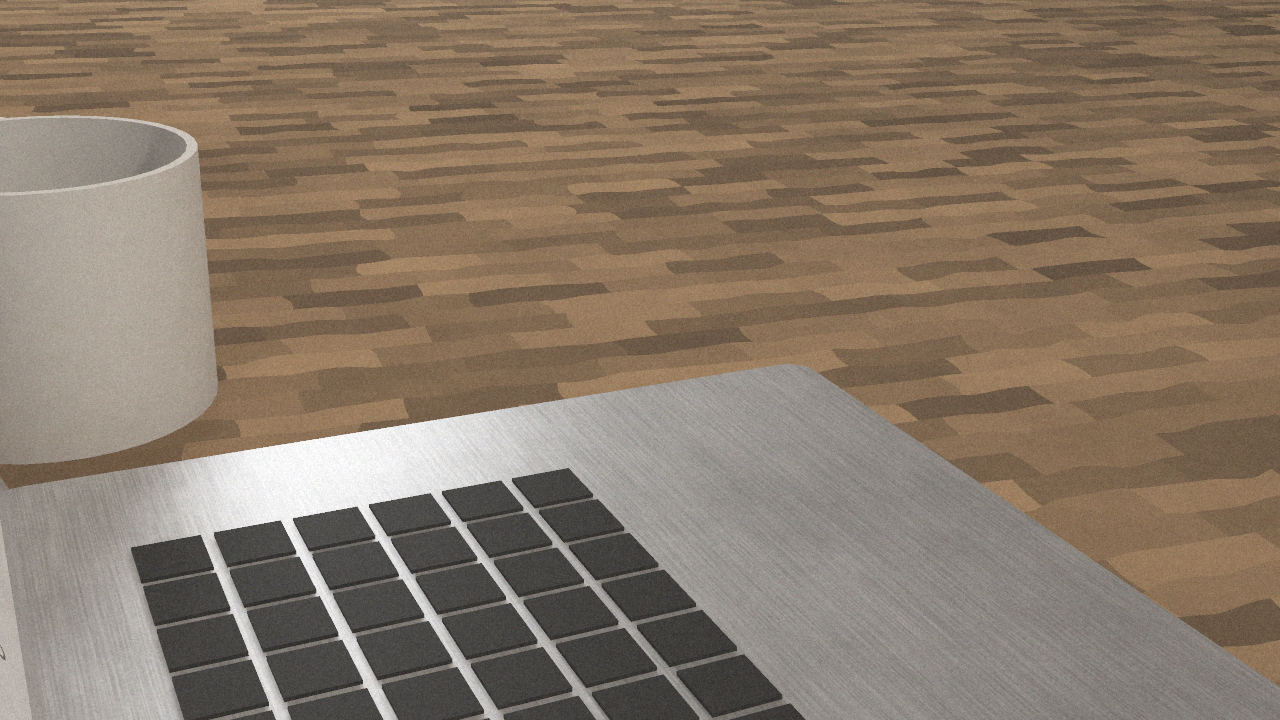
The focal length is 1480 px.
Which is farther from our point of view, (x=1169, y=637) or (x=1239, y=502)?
(x=1239, y=502)

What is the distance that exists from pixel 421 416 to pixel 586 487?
0.088 m

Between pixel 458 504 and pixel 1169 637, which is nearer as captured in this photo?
pixel 1169 637

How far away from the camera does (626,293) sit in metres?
0.559

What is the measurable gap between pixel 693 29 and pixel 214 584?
83.8 cm

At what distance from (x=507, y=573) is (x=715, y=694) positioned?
6.4cm

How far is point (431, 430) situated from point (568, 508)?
6.1cm

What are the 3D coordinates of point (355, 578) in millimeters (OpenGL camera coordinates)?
(-65, -50, -337)

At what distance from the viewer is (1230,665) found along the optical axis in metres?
0.316

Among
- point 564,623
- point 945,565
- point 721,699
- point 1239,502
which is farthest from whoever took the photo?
point 1239,502

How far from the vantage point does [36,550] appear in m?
0.346

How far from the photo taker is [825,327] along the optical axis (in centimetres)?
53.1

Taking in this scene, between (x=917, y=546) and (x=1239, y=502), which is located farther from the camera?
(x=1239, y=502)

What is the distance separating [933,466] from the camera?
1.317 ft

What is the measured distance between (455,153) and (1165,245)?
341mm

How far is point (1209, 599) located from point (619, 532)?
0.146 meters

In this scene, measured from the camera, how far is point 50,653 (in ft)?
1.008

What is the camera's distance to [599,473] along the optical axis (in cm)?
39.2

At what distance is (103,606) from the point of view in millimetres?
324

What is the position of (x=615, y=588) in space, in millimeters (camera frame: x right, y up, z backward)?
(-6, -52, -336)

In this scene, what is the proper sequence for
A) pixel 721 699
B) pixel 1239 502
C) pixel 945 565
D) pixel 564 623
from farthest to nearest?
pixel 1239 502, pixel 945 565, pixel 564 623, pixel 721 699

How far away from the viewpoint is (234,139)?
2.486 ft

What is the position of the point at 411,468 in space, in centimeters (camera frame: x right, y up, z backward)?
(-6.0, -2.9, -39.1)
